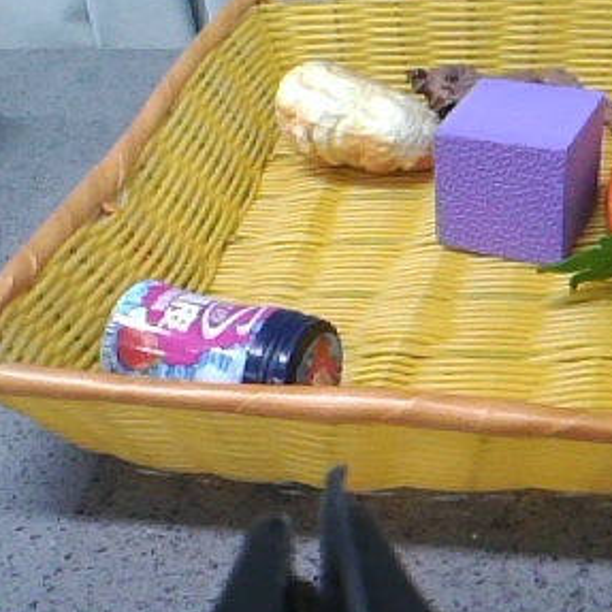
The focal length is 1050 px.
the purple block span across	7 cm
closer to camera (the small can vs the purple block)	The small can
